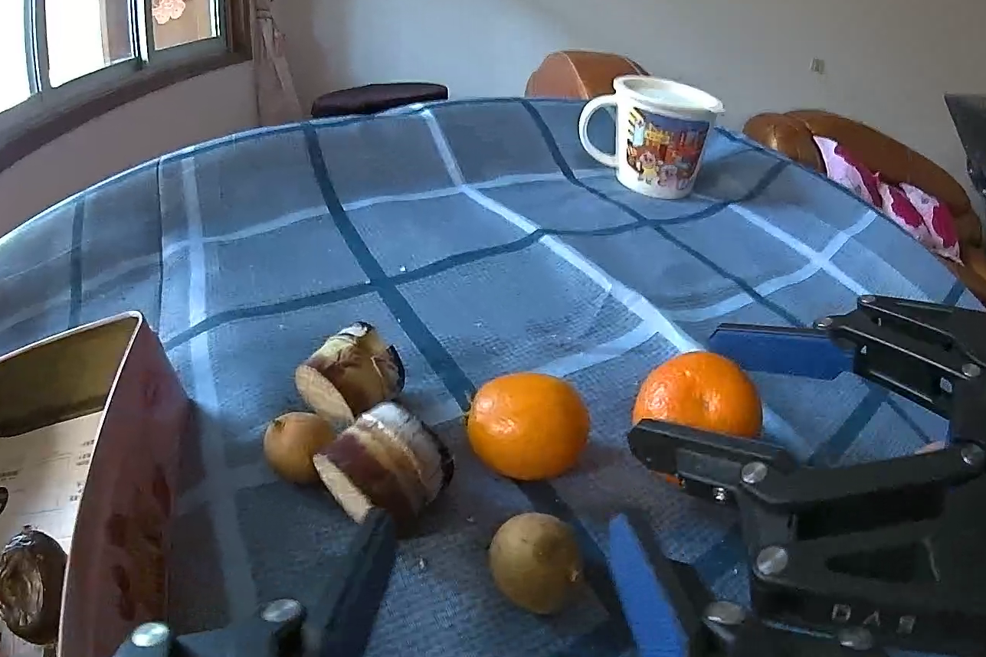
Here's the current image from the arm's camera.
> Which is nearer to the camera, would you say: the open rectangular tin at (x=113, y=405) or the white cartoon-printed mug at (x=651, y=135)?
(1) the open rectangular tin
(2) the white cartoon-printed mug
1
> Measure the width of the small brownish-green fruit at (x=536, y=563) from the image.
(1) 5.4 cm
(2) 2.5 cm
2
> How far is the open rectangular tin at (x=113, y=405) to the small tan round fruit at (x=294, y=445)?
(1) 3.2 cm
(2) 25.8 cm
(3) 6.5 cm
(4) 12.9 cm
3
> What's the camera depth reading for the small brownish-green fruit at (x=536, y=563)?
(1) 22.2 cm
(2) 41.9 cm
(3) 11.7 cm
3
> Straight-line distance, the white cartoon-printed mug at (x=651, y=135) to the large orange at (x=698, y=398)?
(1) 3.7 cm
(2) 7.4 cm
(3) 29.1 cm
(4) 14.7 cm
3
